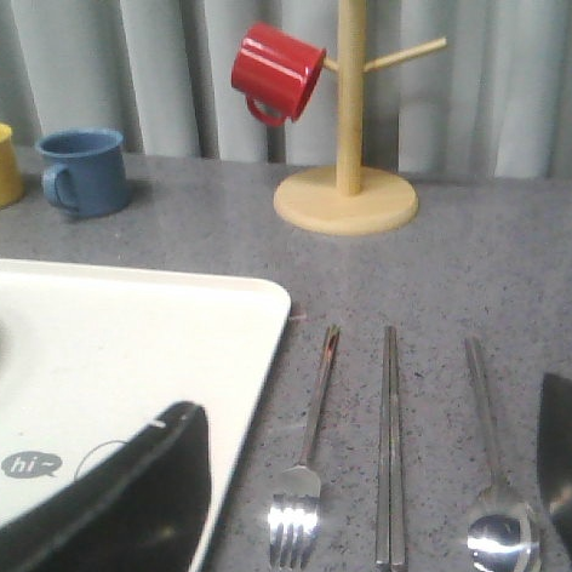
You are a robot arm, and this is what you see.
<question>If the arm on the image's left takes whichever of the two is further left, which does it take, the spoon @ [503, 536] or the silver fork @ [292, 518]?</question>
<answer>The silver fork</answer>
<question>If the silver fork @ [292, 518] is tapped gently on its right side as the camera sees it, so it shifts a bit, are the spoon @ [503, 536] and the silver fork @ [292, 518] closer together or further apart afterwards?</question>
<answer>Further apart</answer>
